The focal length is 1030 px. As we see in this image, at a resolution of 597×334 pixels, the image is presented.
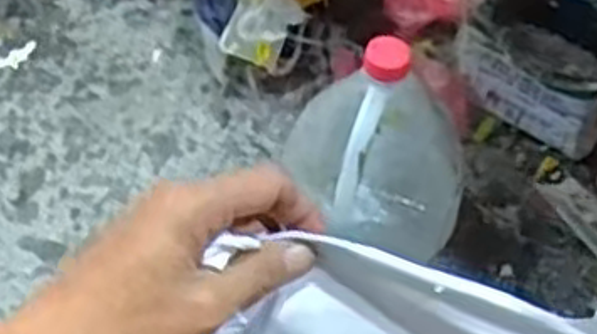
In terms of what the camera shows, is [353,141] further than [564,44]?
No

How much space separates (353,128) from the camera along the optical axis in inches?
34.89

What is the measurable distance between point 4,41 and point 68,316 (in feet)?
2.85

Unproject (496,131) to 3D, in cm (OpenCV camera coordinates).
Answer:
(20.9, -3.7, 107.3)

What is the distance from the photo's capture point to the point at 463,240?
1.01m

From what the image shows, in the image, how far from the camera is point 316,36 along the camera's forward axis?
44.90 inches

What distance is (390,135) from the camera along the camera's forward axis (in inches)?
35.96

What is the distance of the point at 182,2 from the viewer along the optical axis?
120.8cm

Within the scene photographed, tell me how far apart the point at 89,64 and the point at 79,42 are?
0.03 m

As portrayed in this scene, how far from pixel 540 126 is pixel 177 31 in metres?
0.43

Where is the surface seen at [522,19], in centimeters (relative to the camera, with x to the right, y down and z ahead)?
(23.3, -15.4, 105.5)

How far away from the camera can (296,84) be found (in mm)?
1165

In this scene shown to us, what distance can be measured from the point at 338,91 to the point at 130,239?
55.1 cm

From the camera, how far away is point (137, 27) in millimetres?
1201

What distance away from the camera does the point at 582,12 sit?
3.444ft

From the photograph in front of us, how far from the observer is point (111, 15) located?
1211mm

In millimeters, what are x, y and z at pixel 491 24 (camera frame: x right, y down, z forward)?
(199, -148, 1047)

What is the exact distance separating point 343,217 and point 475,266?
0.528 ft

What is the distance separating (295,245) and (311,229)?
0.01 m

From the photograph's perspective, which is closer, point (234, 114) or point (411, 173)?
point (411, 173)

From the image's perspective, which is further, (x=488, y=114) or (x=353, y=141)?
(x=488, y=114)
